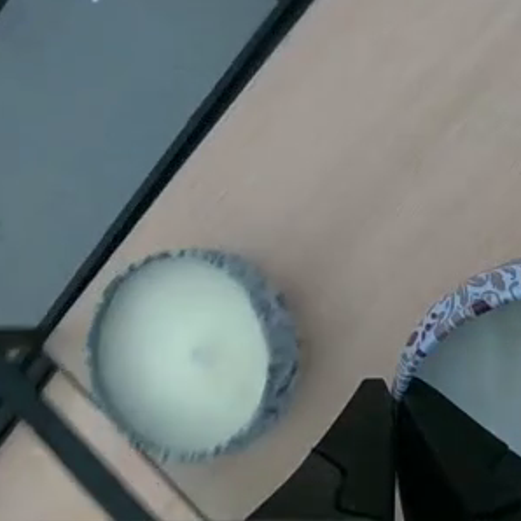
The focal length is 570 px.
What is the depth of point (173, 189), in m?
0.199
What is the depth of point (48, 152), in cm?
120.7
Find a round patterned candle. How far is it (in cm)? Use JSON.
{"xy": [193, 336], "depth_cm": 16.0}
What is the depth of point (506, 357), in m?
0.110
